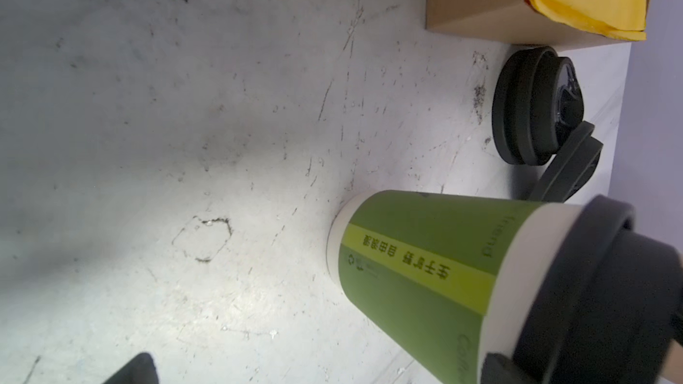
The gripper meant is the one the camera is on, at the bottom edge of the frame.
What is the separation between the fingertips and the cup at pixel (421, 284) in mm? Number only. 49
